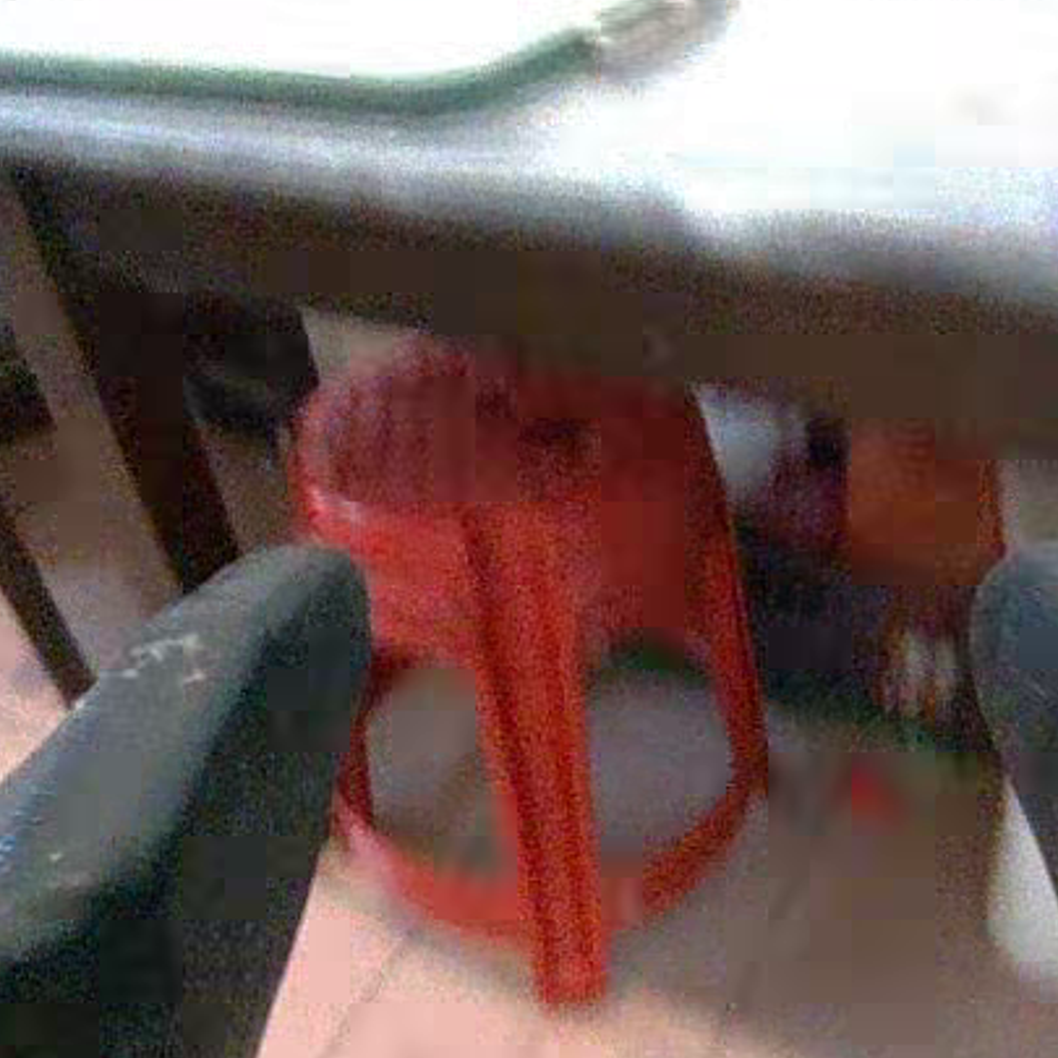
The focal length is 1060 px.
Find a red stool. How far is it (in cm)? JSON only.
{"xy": [529, 518], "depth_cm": 62.7}
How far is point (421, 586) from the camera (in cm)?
66.6
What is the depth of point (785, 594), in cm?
96.9
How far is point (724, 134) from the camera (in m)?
0.389
